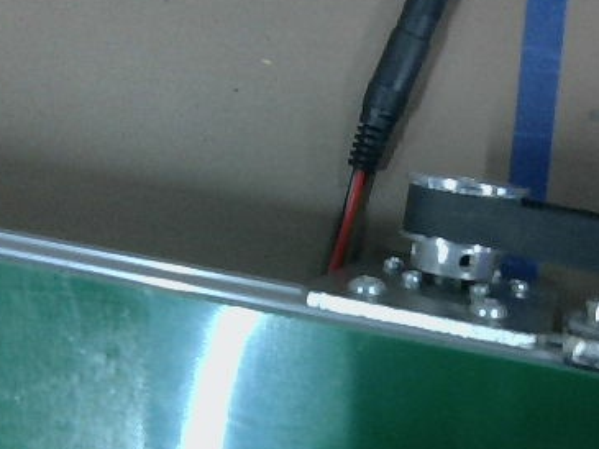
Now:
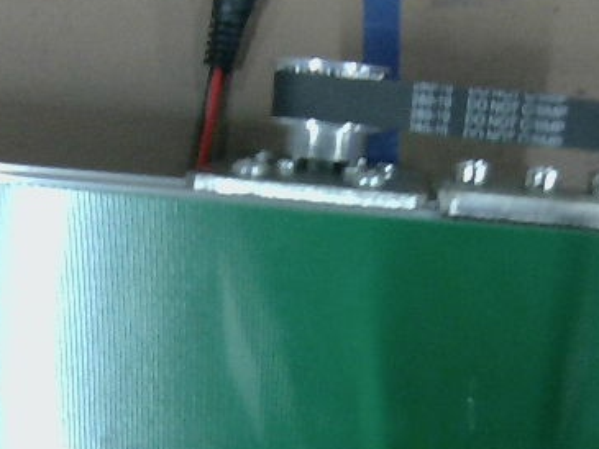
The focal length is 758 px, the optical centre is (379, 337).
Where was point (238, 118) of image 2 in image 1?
[378, 217]
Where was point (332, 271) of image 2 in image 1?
[437, 405]
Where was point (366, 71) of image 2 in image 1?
[503, 193]
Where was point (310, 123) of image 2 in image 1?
[439, 242]
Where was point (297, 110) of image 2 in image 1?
[427, 227]
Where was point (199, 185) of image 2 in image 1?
[312, 303]
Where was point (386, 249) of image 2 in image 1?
[497, 390]
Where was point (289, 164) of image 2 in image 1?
[415, 278]
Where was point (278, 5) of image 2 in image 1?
[428, 110]
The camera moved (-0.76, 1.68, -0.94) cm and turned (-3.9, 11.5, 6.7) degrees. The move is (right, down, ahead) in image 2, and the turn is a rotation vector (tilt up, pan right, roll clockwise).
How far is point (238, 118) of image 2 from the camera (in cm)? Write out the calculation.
Same point in image 1: (378, 217)
Lens distortion: small
With the camera's turn undone = (378, 217) rotated by (3.9, -11.5, -6.7) degrees = (205, 170)
Shift in y = 170 - 118 = 52 px
Pixels from centre = 170 - 337 = -167 px
Depth = (focal length * move down - pixels from centre * move ahead) / shift = (758 * 1.68 - (-167) * (-0.94)) / 52 = (1273.44 - 156.98) / 52 = 1116.46 / 52 = 21.5 cm
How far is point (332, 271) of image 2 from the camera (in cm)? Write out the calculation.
Same point in image 1: (437, 405)
Lens distortion: small
With the camera's turn undone = (437, 405) rotated by (3.9, -11.5, -6.7) degrees = (289, 355)
Shift in y = 355 - 271 = 84 px
Pixels from centre = 355 - 337 = 18 px
Depth = (focal length * move down - pixels from centre * move ahead) / shift = (758 * 1.68 - 18 * (-0.94)) / 84 = (1273.44 - (-16.92)) / 84 = 1290.36 / 84 = 15.4 cm
